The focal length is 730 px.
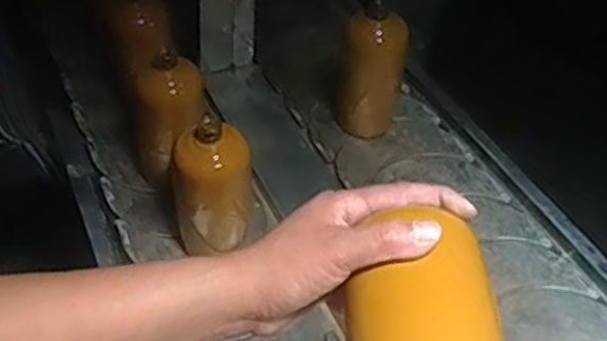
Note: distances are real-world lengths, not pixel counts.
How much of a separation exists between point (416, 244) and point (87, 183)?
23.19 inches

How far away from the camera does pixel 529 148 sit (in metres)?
1.727

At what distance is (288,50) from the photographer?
116.6cm

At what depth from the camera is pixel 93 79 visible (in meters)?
0.980

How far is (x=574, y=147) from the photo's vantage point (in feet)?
5.558

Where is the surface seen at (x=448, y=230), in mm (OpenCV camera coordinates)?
(82, 34, 426)

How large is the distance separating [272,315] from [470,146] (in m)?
0.631

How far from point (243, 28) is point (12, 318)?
0.713 m

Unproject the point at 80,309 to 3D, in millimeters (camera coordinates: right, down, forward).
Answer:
(-119, 74, 385)

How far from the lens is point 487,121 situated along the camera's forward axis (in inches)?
67.72

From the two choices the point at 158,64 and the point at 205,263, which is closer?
the point at 205,263

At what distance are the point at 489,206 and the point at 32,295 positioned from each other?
65.8 centimetres

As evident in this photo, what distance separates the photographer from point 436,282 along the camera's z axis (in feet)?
1.333

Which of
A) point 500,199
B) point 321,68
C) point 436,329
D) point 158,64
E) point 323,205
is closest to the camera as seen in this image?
point 436,329

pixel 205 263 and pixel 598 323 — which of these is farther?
pixel 598 323

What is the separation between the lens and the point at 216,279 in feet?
1.344

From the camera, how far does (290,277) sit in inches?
16.06

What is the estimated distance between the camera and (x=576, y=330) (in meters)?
0.815

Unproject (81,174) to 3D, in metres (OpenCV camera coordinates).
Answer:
(-0.281, 0.005, 0.904)

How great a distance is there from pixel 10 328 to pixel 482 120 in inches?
58.35

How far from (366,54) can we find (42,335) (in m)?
0.616

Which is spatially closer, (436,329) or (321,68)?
(436,329)

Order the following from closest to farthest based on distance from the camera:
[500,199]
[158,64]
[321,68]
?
1. [158,64]
2. [500,199]
3. [321,68]
